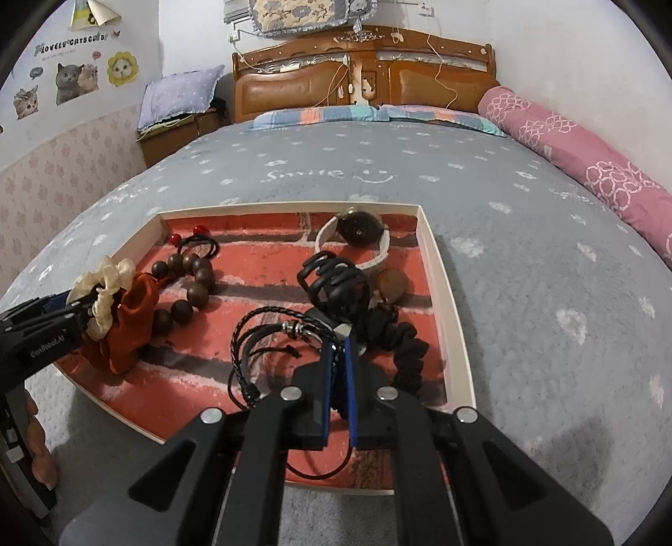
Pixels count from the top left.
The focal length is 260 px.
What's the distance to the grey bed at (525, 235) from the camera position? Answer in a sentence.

Relative to the camera, the grey bed at (525, 235) sits at a depth of 10.1 inches.

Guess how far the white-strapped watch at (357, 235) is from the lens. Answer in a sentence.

The white-strapped watch at (357, 235) lies at roughly 9.1 inches from the camera.

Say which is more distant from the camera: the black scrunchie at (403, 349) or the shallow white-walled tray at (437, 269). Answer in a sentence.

Between the black scrunchie at (403, 349) and the shallow white-walled tray at (437, 269), the object deeper in the scene is the shallow white-walled tray.

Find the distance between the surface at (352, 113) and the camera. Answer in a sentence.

The scene depth at the surface at (352, 113) is 41.3 inches.

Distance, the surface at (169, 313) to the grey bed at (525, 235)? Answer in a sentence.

The actual distance between the surface at (169, 313) and the grey bed at (525, 235) is close to 15.1 inches.

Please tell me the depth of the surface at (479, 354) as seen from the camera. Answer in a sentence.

The distance between the lens and the surface at (479, 354) is 5.9 inches.

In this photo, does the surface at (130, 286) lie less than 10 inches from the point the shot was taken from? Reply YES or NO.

YES

